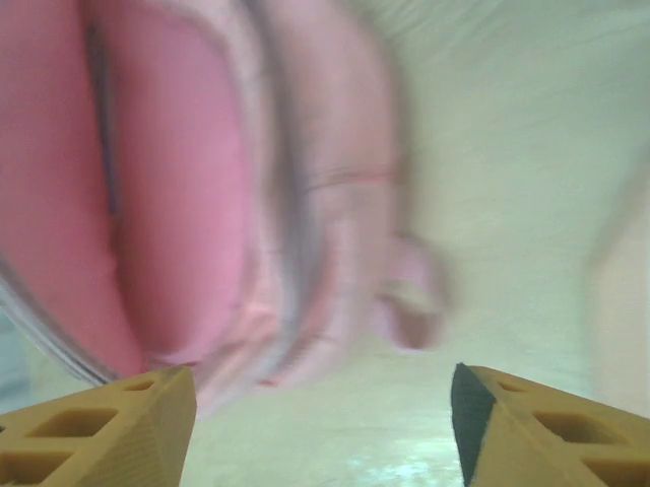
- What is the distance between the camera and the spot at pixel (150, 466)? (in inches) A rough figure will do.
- 3 in.
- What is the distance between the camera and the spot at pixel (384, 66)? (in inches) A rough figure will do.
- 9 in.
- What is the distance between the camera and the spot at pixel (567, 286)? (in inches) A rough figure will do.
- 7 in.
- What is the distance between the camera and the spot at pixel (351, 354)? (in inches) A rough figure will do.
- 10 in.
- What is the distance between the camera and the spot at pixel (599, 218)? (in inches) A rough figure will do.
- 7 in.
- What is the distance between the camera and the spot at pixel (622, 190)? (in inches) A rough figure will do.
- 7 in.
